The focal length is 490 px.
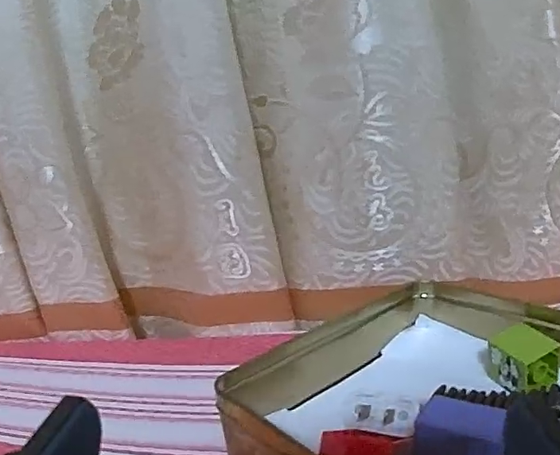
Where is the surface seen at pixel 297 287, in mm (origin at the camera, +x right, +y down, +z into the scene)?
(16, 52, 424)

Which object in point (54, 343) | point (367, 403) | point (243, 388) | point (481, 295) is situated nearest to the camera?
point (243, 388)

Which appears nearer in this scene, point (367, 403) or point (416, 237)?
point (367, 403)

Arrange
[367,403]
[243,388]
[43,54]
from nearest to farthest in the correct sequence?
[243,388], [367,403], [43,54]

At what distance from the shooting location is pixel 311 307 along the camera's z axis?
425 millimetres

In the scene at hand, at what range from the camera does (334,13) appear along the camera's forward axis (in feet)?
1.15

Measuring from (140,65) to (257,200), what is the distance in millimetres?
147

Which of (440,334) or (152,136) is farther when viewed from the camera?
(152,136)

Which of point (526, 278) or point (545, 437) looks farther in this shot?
point (526, 278)

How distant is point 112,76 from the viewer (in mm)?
395

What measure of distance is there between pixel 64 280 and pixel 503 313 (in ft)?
1.21

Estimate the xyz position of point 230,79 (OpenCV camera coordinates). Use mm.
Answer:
(-39, -115, 365)

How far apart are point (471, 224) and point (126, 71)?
325 millimetres

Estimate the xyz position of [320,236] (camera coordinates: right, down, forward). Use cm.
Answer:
(3.4, 0.8, 40.6)

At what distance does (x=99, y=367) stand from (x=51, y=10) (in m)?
0.33

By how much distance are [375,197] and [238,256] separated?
123 millimetres

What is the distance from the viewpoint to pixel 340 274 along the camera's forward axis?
16.26 inches

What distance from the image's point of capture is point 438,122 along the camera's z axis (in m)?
0.36

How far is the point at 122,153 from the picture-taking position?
0.41 meters

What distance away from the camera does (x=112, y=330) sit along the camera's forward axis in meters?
0.43

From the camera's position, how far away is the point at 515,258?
0.40 metres

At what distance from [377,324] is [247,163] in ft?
0.52

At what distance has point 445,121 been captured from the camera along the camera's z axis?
36.4 cm
